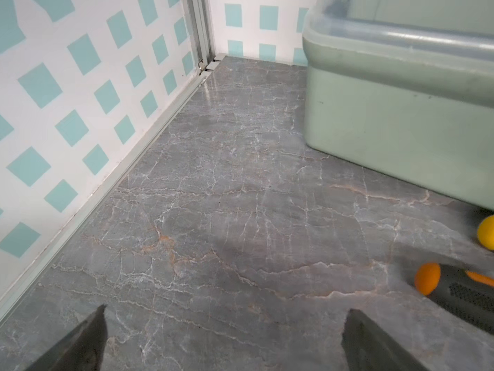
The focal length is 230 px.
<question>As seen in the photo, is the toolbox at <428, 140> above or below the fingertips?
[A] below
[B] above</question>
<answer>[B] above</answer>
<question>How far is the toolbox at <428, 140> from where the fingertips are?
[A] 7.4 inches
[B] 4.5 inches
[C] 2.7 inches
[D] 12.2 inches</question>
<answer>[A] 7.4 inches</answer>
